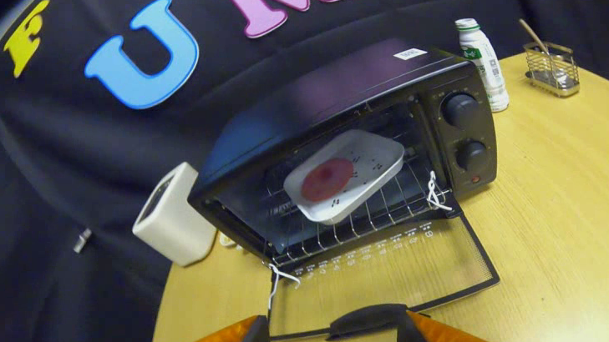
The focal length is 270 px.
Prompt: From the camera, how far is the spot at (254, 264) in centimeters?
Response: That's 41.0cm.

Prompt: What depth would a depth sensor at the camera report for the spot at (139, 284) in centimeters?
Response: Looks like 72.3cm.

Prompt: Report the point-to-point distance between the spot at (242, 340) and the spot at (139, 284). Answer in centimeters.
Response: About 88.2cm apart.

Prompt: Okay, the spot at (242, 340) versus the spot at (173, 309): which one's closer to the camera?
Response: The nearer one is the spot at (242, 340).

